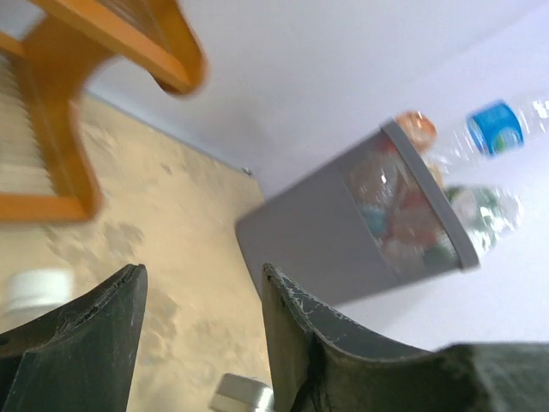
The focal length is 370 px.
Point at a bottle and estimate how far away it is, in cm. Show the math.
Location: (510, 122)
Endpoints: (495, 102), (513, 149)
Size in pixels = √((513 - 495)² + (149 - 102)²) = 50 px
Real size ≈ 6.4 cm
Distance from the camera = focal length × real size / size in pixels = 370 × 6.4 / 50 = 47.4 cm
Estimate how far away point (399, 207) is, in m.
0.51
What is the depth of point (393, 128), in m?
0.54
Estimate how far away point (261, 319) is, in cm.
56.3
